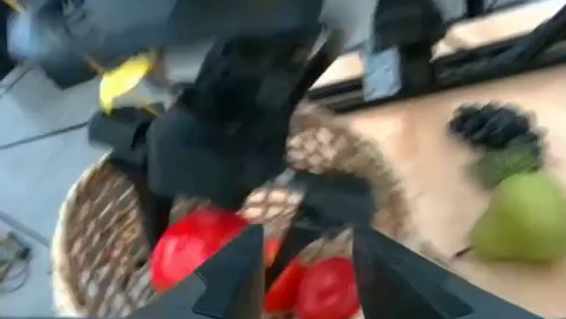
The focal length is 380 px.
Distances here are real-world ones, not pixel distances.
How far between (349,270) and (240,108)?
0.21m

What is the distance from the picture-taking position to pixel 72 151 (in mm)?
3019

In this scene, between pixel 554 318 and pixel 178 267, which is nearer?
pixel 178 267

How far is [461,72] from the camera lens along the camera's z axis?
57.3cm

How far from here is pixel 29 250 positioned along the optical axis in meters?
2.28

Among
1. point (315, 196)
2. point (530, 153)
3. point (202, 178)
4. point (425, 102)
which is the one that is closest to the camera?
point (202, 178)

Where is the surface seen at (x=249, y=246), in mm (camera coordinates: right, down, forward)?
(-8, 21, 89)

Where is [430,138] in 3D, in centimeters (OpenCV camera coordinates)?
(20.2, -2.8, 52.7)

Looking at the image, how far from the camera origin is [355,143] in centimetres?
29.1

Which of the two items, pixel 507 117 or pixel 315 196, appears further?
pixel 507 117

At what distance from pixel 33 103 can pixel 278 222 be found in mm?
4819

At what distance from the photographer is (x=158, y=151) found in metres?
0.18

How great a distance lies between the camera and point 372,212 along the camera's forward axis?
21.0cm

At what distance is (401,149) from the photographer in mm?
535

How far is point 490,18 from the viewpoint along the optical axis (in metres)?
0.66

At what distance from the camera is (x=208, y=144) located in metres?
0.17

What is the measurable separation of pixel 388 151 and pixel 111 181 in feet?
1.23

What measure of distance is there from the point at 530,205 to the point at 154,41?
1.130 feet

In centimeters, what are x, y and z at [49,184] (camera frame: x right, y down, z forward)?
(-175.1, 18.9, 277.1)

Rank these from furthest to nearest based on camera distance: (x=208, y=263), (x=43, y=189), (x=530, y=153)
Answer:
(x=43, y=189), (x=530, y=153), (x=208, y=263)

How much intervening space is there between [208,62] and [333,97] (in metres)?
0.49

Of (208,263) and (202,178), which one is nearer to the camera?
(208,263)

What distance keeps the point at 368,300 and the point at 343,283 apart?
0.24 m
